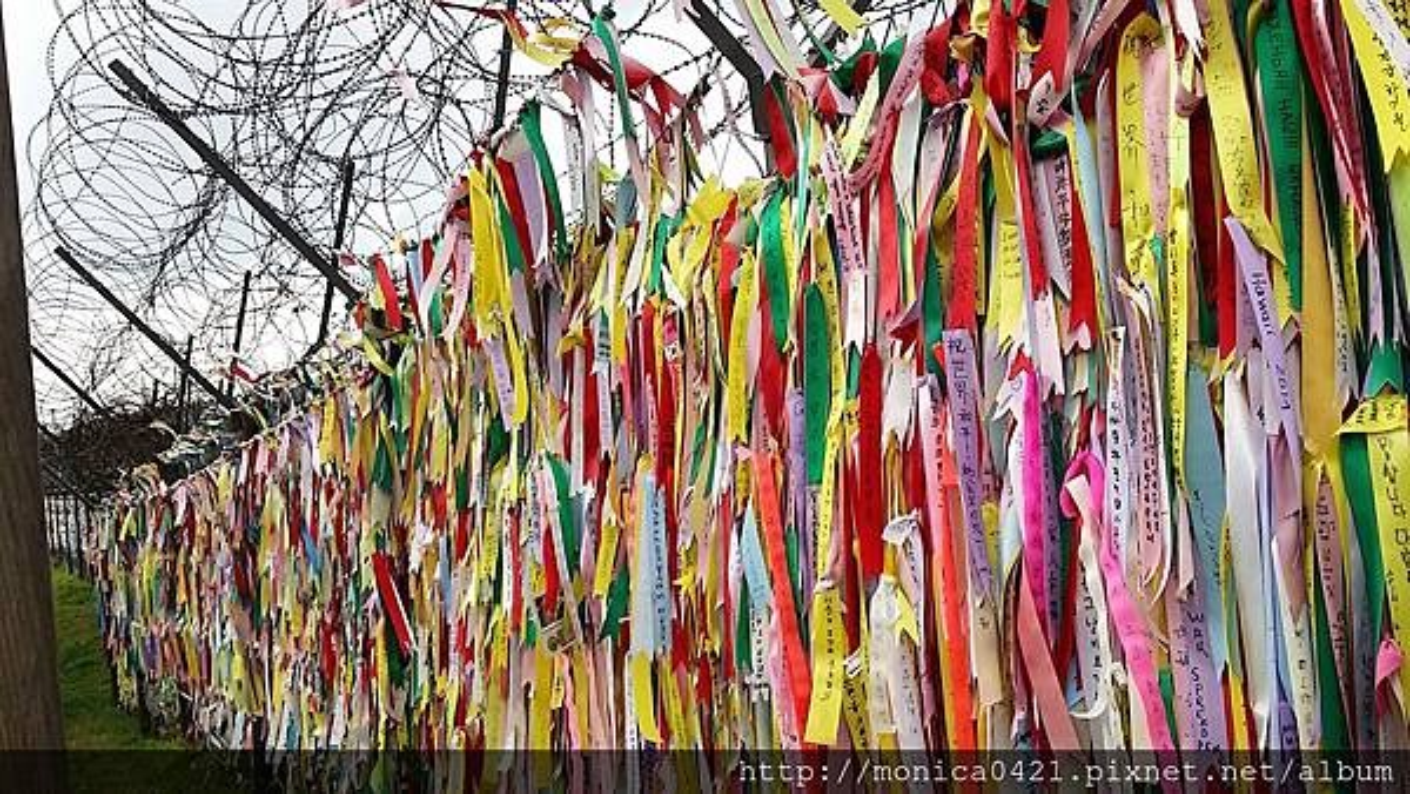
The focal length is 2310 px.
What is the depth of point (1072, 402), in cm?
297.0
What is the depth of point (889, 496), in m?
3.143
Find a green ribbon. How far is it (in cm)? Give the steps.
Pixel: (816, 379)
Opposite edges: (816, 285), (816, 485)
Size in the image = 485 - 285 = 200 px
Actual size ≈ 28.0 cm
Distance from the camera = focal length * actual size / size in the image = 2310 * 28.0 / 200 = 323.4 cm
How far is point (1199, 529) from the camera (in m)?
2.858
